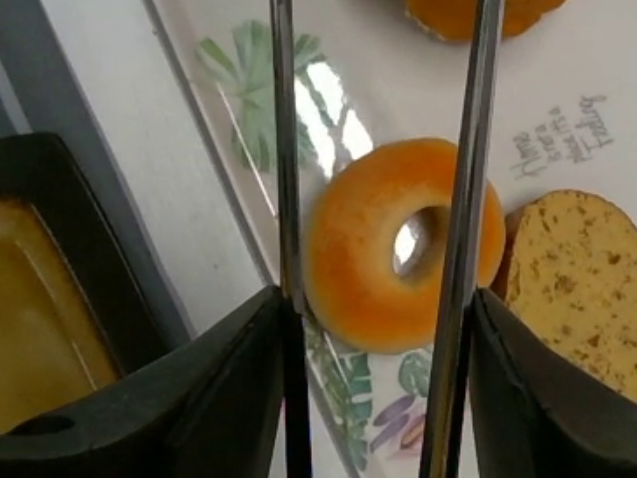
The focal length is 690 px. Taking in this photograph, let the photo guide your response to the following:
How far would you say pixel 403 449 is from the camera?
321 mm

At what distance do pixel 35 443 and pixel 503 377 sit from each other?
2.28 inches

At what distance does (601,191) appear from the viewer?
0.333 m

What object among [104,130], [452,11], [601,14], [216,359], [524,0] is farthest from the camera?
[601,14]

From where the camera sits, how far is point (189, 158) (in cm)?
31.9

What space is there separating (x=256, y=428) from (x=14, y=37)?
0.818 ft

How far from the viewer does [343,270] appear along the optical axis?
0.283 meters

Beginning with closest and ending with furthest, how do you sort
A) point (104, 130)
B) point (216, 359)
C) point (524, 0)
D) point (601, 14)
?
point (216, 359) < point (524, 0) < point (104, 130) < point (601, 14)

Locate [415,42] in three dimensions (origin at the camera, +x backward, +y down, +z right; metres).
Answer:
(-0.326, -0.095, 0.047)

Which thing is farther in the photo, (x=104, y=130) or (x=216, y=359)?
(x=104, y=130)

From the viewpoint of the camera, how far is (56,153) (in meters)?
0.289

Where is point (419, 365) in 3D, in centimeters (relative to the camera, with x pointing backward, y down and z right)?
(-32.2, 5.9, 4.8)

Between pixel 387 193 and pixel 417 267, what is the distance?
0.113 ft

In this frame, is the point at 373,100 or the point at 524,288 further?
the point at 373,100

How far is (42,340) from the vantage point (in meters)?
0.299

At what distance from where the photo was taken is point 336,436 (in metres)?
0.322

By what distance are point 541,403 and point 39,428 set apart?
57 mm

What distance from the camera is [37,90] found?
1.003ft

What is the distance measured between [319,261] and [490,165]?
4.08 inches

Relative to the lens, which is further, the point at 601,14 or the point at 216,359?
the point at 601,14

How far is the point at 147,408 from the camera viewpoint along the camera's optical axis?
85 millimetres

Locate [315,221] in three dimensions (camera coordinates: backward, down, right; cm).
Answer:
(-29.0, -0.7, 0.0)

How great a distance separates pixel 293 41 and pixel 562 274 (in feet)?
0.539
